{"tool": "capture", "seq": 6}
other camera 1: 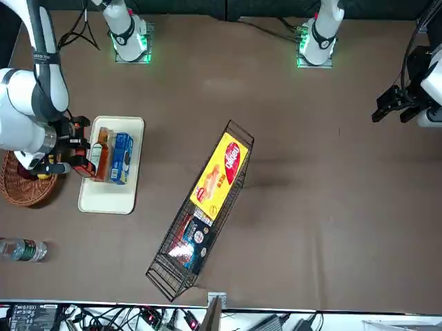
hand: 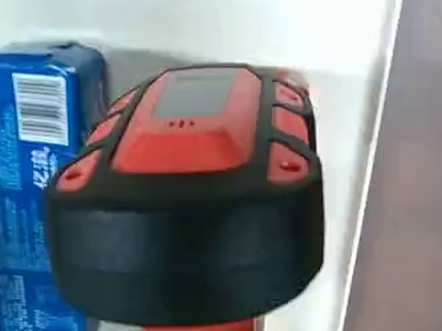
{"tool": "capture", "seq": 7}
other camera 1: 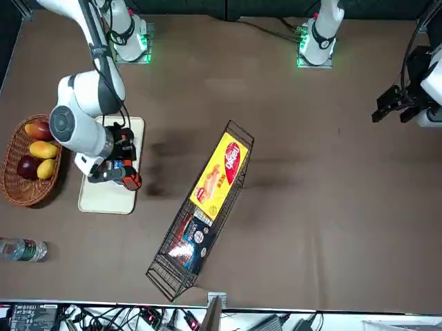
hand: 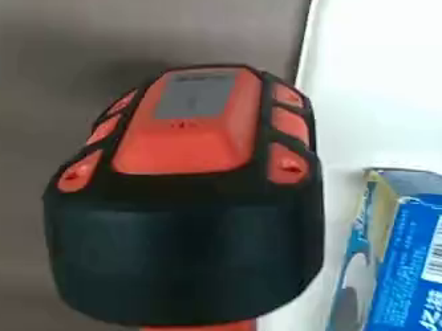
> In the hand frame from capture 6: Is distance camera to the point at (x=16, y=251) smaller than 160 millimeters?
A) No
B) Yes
A
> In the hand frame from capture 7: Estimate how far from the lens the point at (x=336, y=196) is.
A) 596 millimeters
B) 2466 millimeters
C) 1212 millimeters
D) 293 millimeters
D
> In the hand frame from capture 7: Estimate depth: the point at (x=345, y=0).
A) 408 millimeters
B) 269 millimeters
B
